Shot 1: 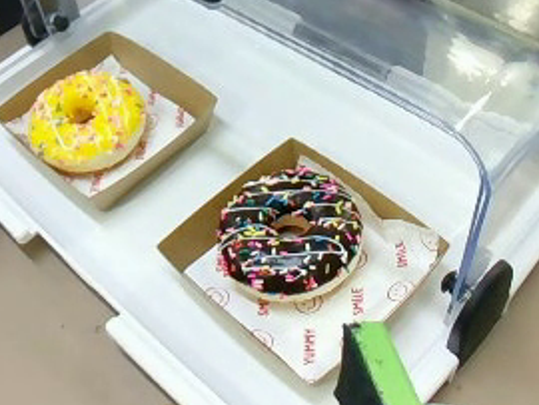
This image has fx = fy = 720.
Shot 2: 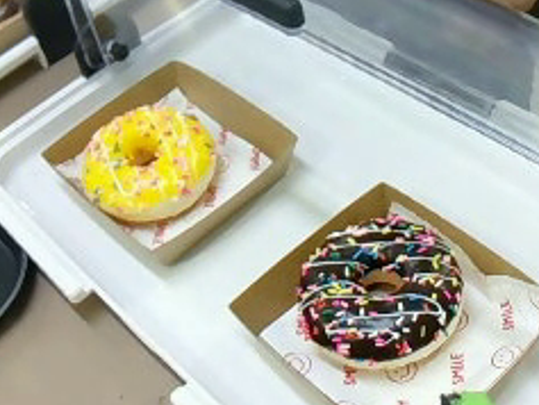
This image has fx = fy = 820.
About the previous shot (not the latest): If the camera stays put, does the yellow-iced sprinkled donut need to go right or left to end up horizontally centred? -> right
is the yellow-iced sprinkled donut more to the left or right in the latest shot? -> left
